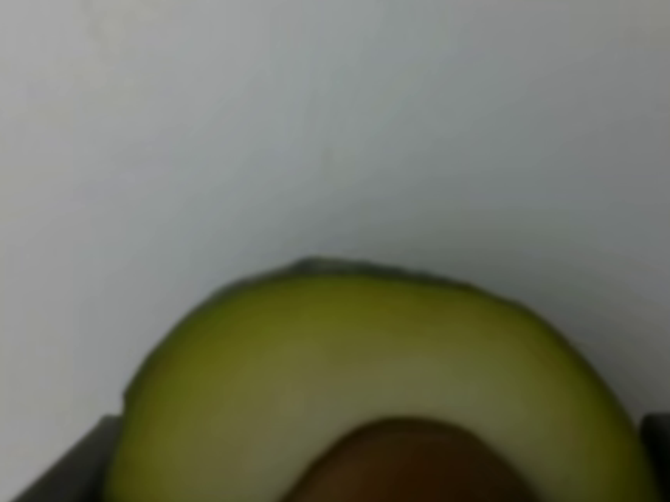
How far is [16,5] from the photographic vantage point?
0.437 feet

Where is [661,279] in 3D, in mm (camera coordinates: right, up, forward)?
(47, -4, 132)

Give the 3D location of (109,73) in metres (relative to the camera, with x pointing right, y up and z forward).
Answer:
(-0.032, 0.025, 0.134)

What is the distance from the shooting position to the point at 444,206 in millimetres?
134

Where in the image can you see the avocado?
(386, 392)

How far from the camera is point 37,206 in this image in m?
0.139

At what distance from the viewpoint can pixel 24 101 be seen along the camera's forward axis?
5.36 inches

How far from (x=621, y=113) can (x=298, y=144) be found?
0.045 m

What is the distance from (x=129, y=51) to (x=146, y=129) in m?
0.011

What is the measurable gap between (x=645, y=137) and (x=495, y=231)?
0.96 inches

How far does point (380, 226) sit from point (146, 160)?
1.39 inches

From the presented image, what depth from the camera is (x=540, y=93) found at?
12.9 cm

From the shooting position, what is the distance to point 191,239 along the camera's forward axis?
0.453 ft

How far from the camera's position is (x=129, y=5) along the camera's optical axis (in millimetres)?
132

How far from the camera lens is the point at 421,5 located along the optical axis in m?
0.127
